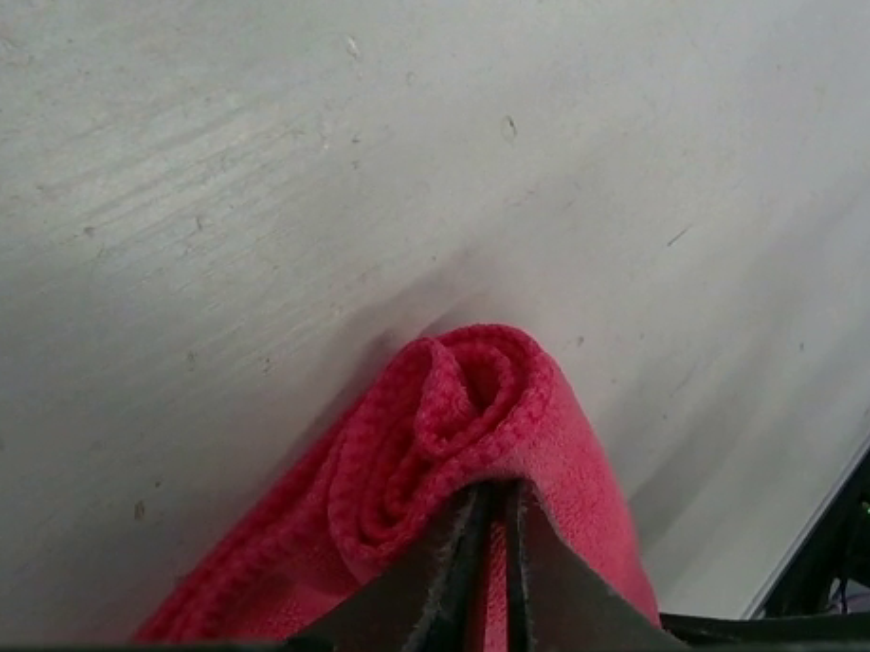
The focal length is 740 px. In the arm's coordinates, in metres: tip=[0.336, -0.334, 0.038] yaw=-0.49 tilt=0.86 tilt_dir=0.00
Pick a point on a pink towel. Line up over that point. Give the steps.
Pink towel: at (472, 404)
Spot straight below the gripper: (413, 431)
Offset right in the image ~ -0.002 m
Offset up in the image ~ 0.016 m
Image right, in the arm's axes = (cos(yaw), sin(yaw)) = (cos(-0.49), sin(-0.49)) = (0.882, -0.471)
Image up, in the arm's axes = (-sin(yaw), cos(yaw)) = (0.471, 0.882)
Move = offset right * image right + offset up * image up = -0.002 * (0.882, -0.471) + 0.016 * (0.471, 0.882) = (0.006, 0.015) m
Goal = tip + move = (0.336, -0.334) + (0.006, 0.015) = (0.342, -0.319) m
Distance to move = sqrt(0.006**2 + 0.015**2) = 0.016 m
Lined up before moving (within 0.02 m)? 0.016 < 0.02, so yes
